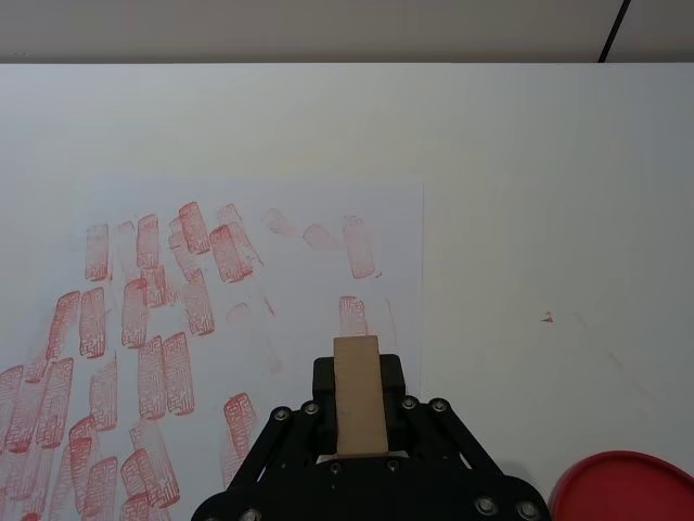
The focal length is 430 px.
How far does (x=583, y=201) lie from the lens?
9.31 inches

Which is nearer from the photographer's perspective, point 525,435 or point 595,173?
point 525,435

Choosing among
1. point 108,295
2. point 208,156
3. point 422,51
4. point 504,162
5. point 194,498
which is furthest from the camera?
point 422,51

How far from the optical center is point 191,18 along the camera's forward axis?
0.32 meters

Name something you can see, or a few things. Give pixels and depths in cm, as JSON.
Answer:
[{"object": "paper", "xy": [305, 286], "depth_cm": 22.4}, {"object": "stamp", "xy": [358, 369], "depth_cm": 16.0}]

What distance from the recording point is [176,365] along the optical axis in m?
0.21

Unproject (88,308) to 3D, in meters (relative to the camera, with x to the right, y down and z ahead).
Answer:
(-0.137, 0.025, 0.225)

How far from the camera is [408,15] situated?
29.7cm

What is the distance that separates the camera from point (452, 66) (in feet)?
1.00

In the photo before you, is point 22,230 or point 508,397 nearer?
point 508,397

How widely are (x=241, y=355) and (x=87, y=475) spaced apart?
80 millimetres

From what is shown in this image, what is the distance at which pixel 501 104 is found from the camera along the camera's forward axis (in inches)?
11.00

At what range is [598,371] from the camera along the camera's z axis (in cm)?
19.0

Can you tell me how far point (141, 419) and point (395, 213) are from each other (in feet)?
0.54

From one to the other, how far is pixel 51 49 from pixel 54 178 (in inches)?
6.11

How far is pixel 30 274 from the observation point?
23.9 cm

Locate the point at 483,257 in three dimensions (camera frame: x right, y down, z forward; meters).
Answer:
(0.072, -0.002, 0.224)

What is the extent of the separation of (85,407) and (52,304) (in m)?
0.07
